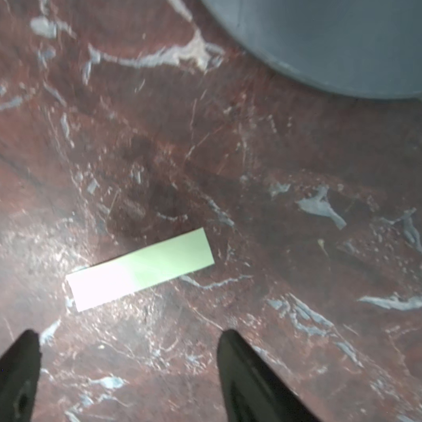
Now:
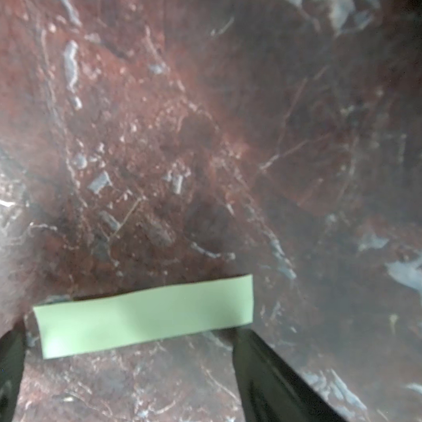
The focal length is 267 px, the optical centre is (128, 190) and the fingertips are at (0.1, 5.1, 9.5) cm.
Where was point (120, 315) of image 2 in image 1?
[121, 272]
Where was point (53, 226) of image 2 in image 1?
[70, 219]
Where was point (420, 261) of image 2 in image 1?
[321, 194]
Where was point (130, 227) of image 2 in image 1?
[116, 210]
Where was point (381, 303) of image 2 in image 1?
[305, 232]
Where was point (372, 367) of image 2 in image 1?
[322, 286]
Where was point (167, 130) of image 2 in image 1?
[124, 147]
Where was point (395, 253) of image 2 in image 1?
[299, 192]
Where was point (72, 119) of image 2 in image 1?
[70, 154]
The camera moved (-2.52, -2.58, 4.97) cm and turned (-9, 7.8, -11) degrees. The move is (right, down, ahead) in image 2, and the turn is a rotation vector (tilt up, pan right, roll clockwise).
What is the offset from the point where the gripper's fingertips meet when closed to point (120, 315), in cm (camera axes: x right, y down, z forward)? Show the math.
Same point in image 1: (121, 272)
Lens distortion: small
With the camera's turn undone = (121, 272) rotated by (9, -7.8, 11) degrees = (74, 223)
Parallax in y = 223 - 315 = -92 px
Pixels from centre = 223 - 190 = 33 px
Depth = (focal length * move down - pixels from centre * move ahead) / parallax = (267 * (-2.58) - 33 * 4.97) / (-92) = (-688.86 - 164.01) / (-92) = -852.87 / (-92) = 9.3 cm
Right of the camera ~ -0.3 cm
Down from the camera ~ 4.0 cm
Offset = (right, down, depth) - fingertips = (-0.3, 4.0, 9.3) - (0.1, 5.1, 9.5) = (-0.4, -1.1, -0.2) cm
Would closing now pinch that exact spot? maybe
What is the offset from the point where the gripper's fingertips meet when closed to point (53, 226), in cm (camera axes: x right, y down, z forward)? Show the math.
Same point in image 1: (70, 219)
Lens distortion: small
With the camera's turn undone = (70, 219) rotated by (9, -7.8, 11) degrees = (30, 162)
Parallax in y = 162 - 226 = -64 px
Pixels from centre = 162 - 190 = -28 px
Depth = (focal length * move down - pixels from centre * move ahead) / parallax = (267 * (-2.58) - (-28) * 4.97) / (-64) = (-688.86 - (-139.16)) / (-64) = -549.7 / (-64) = 8.6 cm
Right of the camera = (x - centre x) * depth / focal length = (53 - 128) * 8.6 / 267 = -2.4 cm
Down from the camera = (y - centre y) * depth / focal length = (226 - 190) * 8.6 / 267 = 1.2 cm
Offset = (right, down, depth) - fingertips = (-2.4, 1.2, 8.6) - (0.1, 5.1, 9.5) = (-2.5, -3.9, -0.9) cm
Would closing now pinch that exact spot? no
